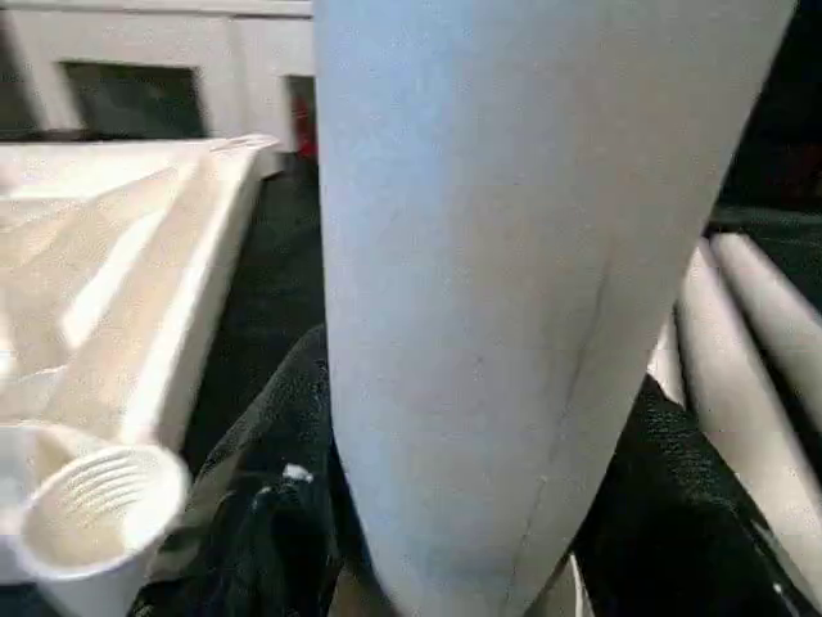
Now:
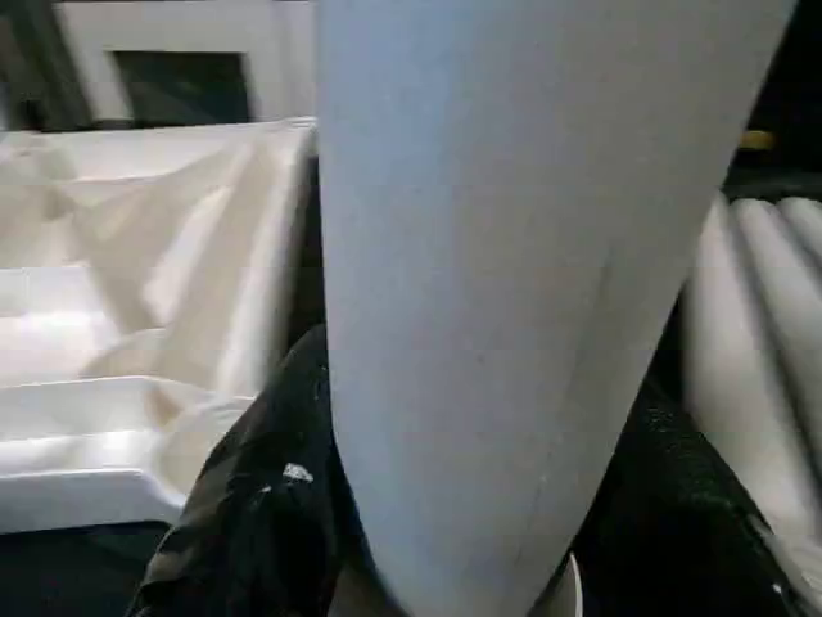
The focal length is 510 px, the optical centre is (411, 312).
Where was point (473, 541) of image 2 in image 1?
moved
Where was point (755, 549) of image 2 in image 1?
on the gripper
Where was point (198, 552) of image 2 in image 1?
on the gripper
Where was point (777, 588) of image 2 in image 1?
on the gripper
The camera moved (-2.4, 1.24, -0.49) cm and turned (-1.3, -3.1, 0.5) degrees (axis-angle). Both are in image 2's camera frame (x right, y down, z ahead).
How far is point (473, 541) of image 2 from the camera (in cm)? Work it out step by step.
Same point in image 1: it moved, so can't triangulate
Depth by eye ≈ 7.0 cm
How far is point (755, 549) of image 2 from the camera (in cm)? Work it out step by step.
Same point in image 1: it moves with the camera, so can't triangulate
Depth by eye ≈ 5.5 cm
